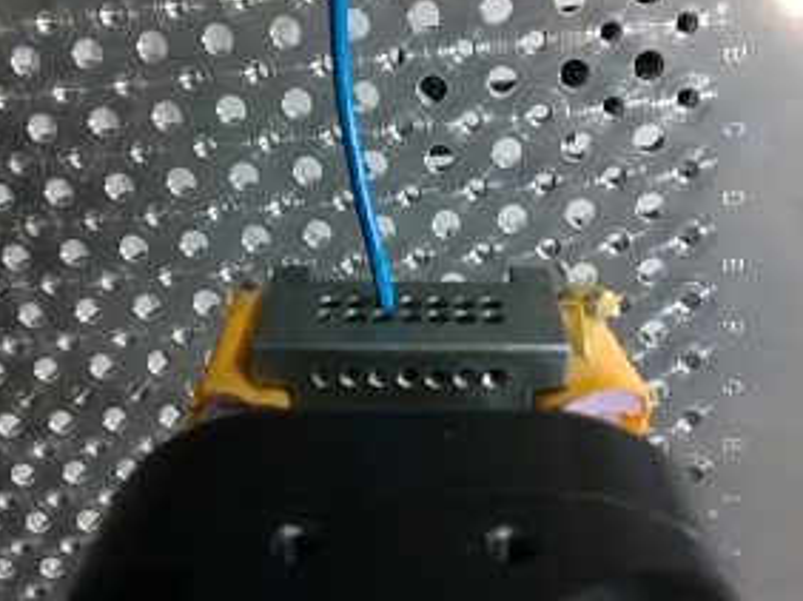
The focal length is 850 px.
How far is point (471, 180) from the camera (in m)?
0.27
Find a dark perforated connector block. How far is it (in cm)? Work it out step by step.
Pixel: (465, 351)
Endpoints: (254, 337), (565, 341)
Apparent span = √((565 - 254)² + (341 - 337)²) = 311 px
True span ≈ 4.1 cm
Depth = focal length · true span / apparent span = 850 · 4.1 / 311 = 11.2 cm
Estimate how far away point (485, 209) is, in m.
0.27
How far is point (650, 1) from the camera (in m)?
0.24
